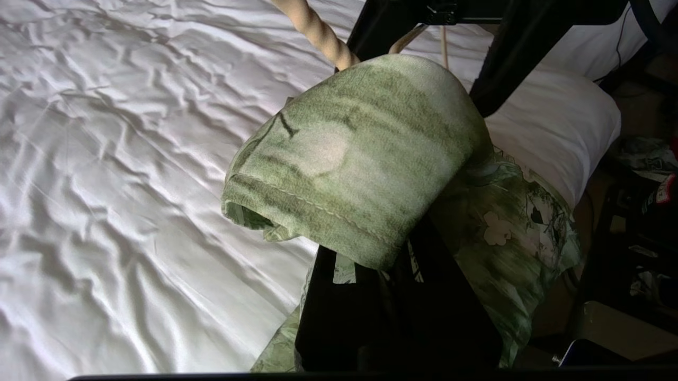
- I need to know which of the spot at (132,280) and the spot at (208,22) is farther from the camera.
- The spot at (208,22).
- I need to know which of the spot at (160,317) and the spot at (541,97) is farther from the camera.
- The spot at (541,97).
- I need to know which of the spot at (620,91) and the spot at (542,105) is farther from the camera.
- The spot at (620,91).
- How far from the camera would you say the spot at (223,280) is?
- Roughly 38.5 cm.
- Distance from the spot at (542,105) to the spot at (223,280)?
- Roughly 53.7 cm.
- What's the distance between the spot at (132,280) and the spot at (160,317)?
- Roughly 5.7 cm.
